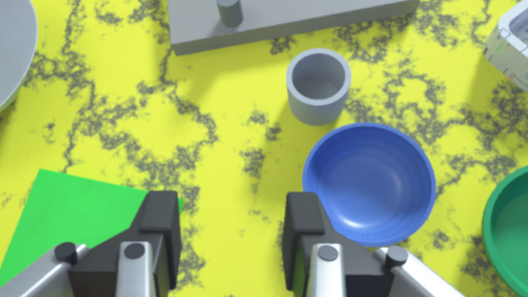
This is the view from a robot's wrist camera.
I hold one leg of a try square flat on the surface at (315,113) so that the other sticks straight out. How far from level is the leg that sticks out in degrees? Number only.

2

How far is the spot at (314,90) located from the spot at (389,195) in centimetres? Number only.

10.5

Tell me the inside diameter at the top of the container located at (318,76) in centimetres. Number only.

4.0

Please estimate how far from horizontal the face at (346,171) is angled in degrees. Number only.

1

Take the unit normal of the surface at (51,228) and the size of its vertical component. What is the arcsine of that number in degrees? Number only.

90

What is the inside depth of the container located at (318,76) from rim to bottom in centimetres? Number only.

3.9

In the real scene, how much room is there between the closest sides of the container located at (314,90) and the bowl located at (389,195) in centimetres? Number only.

1.6

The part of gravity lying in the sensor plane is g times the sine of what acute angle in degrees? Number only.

21

